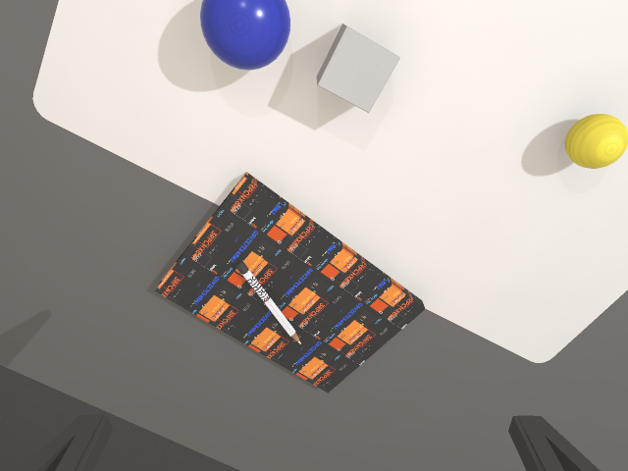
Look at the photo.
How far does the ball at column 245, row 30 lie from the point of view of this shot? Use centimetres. About 25.6 centimeters.
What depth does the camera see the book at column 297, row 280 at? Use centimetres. The depth is 39.0 centimeters.
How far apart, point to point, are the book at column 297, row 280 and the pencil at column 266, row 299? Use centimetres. ~3.3 centimeters
